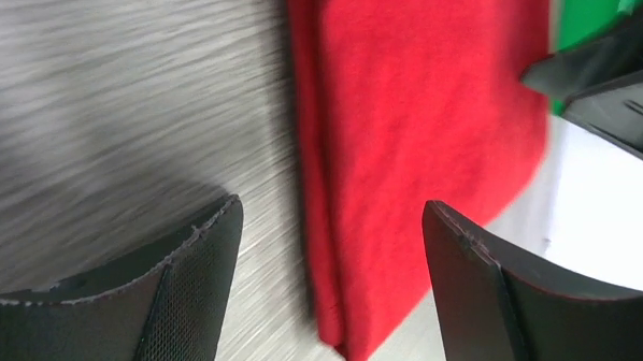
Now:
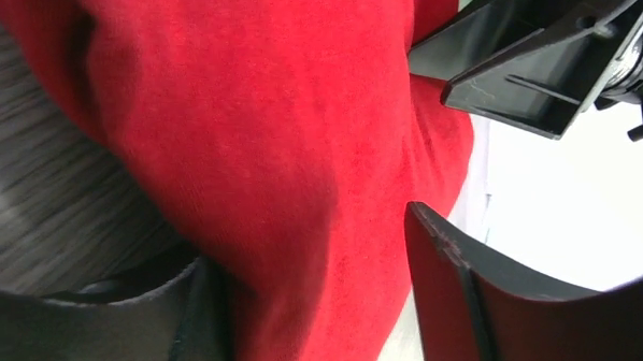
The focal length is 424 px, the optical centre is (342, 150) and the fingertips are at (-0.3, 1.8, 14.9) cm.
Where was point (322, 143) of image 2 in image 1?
[422, 84]
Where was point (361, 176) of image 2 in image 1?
[443, 125]
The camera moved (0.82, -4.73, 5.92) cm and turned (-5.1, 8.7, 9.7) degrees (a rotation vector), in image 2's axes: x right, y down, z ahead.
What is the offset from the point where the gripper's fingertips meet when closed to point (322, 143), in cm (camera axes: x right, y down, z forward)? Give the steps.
Match in image 1: (422, 84)
Lens distortion: small
Corrected for the turn = (422, 84) rotated by (5.1, -8.7, -9.7) degrees = (342, 39)
Parallax in y = 39 − 143 = -104 px
Pixels from centre = 39 − 150 = -111 px
Depth = (focal length × move down − pixels from centre × move ahead) ÷ parallax = (424 × (-4.73) − (-111) × 5.92) ÷ (-104) = (-2005.52 − (-657.12)) ÷ (-104) = -1348.4 ÷ (-104) = 13.0 cm
Right of the camera = (x − centre x) × depth ÷ focal length = (322 − 342) × 13.0 ÷ 424 = -0.6 cm
Down from the camera = (y − centre y) × depth ÷ focal length = (143 − 150) × 13.0 ÷ 424 = -0.2 cm
Offset = (right, down, depth) − fingertips = (-0.6, -0.2, 13.0) − (-0.3, 1.8, 14.9) = (-0.3, -2.0, -1.9) cm
Would the fingertips close on that exact spot? no
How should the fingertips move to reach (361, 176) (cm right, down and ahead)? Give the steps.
Match in image 1: (443, 125)
Lens distortion: small
Corrected for the turn = (443, 125) rotated by (5.1, -8.7, -9.7) degrees = (369, 77)
Parallax in y = 77 − 176 = -99 px
Pixels from centre = 77 − 150 = -73 px
Depth = (focal length × move down − pixels from centre × move ahead) ÷ parallax = (424 × (-4.73) − (-73) × 5.92) ÷ (-99) = (-2005.52 − (-432.16)) ÷ (-99) = -1573.36 ÷ (-99) = 15.9 cm
Right of the camera = (x − centre x) × depth ÷ focal length = (361 − 342) × 15.9 ÷ 424 = 0.7 cm
Down from the camera = (y − centre y) × depth ÷ focal length = (176 − 150) × 15.9 ÷ 424 = 1.0 cm
Offset = (right, down, depth) − fingertips = (0.7, 1.0, 15.9) − (-0.3, 1.8, 14.9) = (1.0, -0.8, 1.0) cm
Would the fingertips close on that exact spot? maybe
